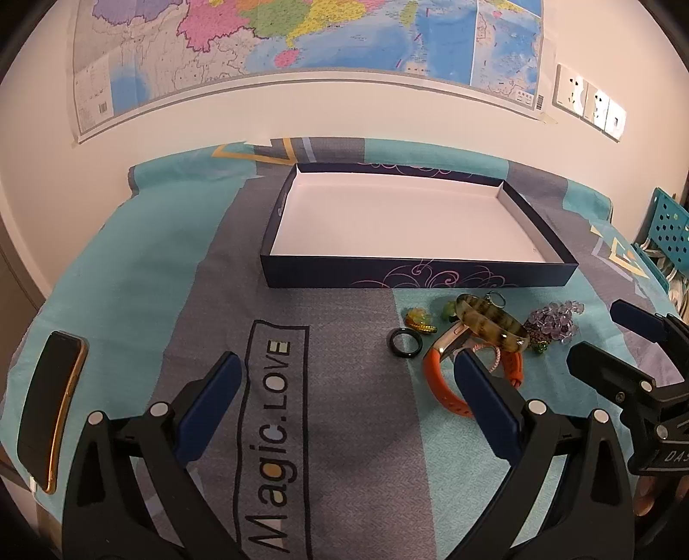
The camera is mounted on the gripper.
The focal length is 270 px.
What distance separates the point at (382, 370) from the camera?
[A] 9.2 cm
[B] 15.6 cm
B
Along the viewing direction, how far away is the point at (526, 253)?
[A] 11.4 cm
[B] 24.6 cm
B
Let me know the depth of the point at (436, 415).
[A] 8.9 cm
[B] 13.3 cm
B
Camera distance of the point at (338, 158)?
[A] 170.1 cm
[B] 37.0 cm
[C] 79.3 cm
B
Depth of the point at (366, 218) from the viewer?
[A] 44.8 cm
[B] 27.2 cm
B
Compare the point at (370, 386) with the point at (451, 286): which one is closer to the camera?
[A] the point at (451, 286)
[B] the point at (370, 386)
B
How far is the point at (366, 218) to the point at (338, 158)?
[A] 25.2 cm
[B] 40.4 cm
[C] 64.8 cm
[D] 15.7 cm
D
